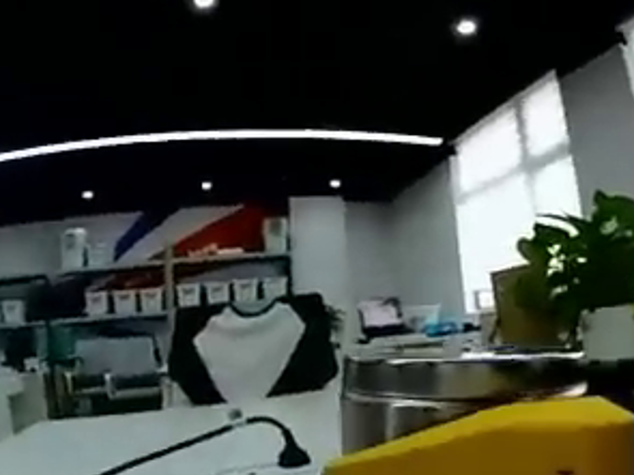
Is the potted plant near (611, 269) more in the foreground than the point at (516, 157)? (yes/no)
Yes

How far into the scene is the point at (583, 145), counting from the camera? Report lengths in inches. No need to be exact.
104 inches, roughly.

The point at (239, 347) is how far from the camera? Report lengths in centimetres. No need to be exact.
About 119 centimetres from the camera.

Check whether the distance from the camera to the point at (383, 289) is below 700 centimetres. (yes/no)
Yes

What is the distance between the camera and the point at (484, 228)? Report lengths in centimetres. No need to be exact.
391 centimetres, roughly.

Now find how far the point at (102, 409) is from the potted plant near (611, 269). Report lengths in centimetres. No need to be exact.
About 454 centimetres apart.

